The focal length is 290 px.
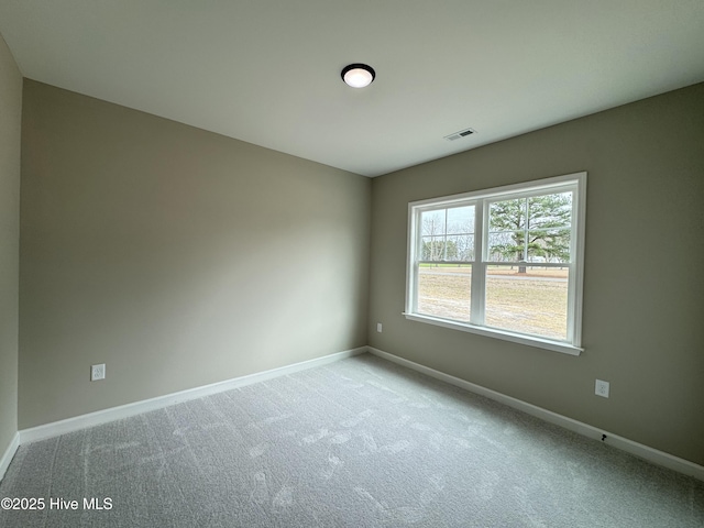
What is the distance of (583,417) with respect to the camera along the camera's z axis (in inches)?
92.0

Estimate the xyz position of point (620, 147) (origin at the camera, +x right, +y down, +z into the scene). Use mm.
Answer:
(2041, -881, 2203)

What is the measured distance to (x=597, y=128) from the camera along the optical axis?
2.31 metres

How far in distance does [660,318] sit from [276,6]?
3.07 metres

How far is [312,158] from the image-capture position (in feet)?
11.6

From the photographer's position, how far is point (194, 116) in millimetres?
2521

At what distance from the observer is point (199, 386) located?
2.78 metres

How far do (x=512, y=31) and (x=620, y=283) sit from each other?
1.93 meters

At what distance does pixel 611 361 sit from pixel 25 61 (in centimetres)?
455

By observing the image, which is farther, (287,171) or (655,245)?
(287,171)

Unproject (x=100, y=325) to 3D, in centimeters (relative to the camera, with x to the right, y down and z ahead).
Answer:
(-199, 48, 229)

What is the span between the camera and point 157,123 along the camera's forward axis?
99.4 inches

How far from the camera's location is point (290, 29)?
1.56 m

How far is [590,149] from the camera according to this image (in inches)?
92.4

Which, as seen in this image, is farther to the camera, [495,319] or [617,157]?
[495,319]

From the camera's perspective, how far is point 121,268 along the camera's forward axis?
2373mm

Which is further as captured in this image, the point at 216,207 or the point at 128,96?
the point at 216,207

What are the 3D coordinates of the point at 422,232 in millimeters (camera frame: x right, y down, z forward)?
(918, -406, 3758)

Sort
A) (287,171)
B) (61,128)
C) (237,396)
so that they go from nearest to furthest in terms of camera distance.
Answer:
1. (61,128)
2. (237,396)
3. (287,171)

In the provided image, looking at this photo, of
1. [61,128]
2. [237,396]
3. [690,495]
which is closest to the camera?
[690,495]

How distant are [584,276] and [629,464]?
132 centimetres

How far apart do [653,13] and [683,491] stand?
266cm

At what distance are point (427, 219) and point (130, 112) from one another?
10.3ft
